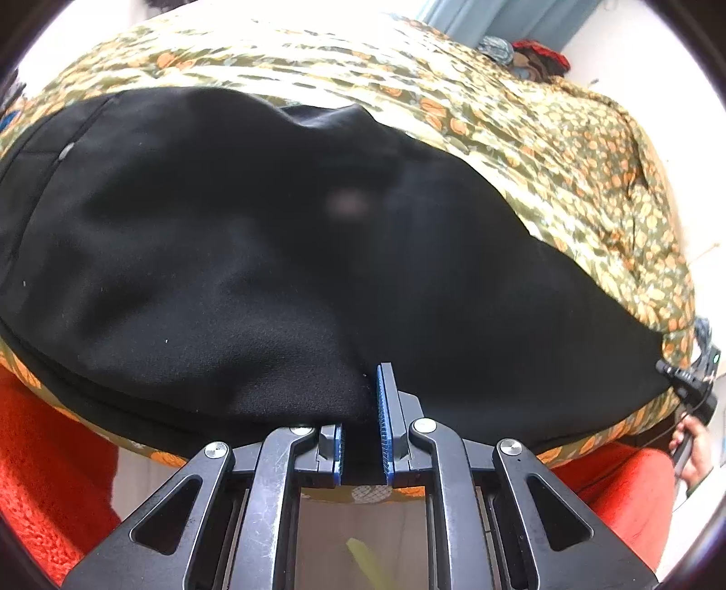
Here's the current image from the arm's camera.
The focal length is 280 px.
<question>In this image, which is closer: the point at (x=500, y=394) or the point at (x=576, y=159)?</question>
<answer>point at (x=500, y=394)</answer>
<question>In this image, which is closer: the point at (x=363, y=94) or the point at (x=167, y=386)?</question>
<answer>point at (x=167, y=386)</answer>
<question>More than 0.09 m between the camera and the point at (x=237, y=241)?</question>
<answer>Yes.</answer>
